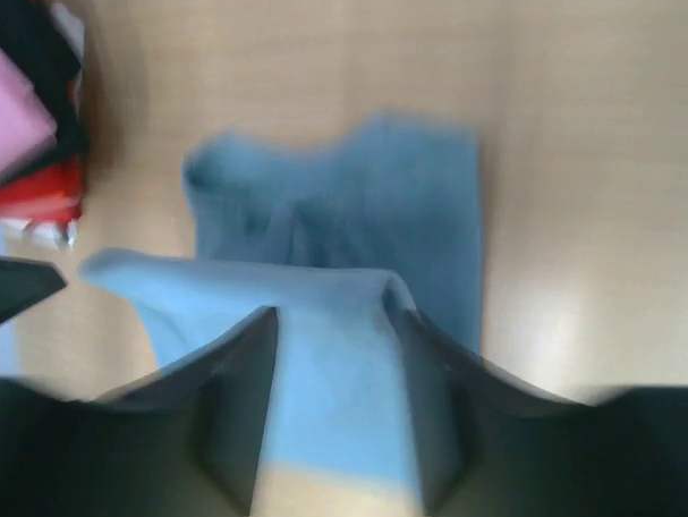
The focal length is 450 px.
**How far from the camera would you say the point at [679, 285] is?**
About 22.4 centimetres.

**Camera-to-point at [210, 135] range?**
About 36.9 centimetres.

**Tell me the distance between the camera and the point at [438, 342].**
About 10.5 centimetres.

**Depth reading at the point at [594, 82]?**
About 22.7 centimetres.

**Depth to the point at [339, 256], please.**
About 31.4 centimetres.

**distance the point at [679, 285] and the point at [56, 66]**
About 47.1 centimetres.

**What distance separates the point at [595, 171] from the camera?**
About 23.4 centimetres.

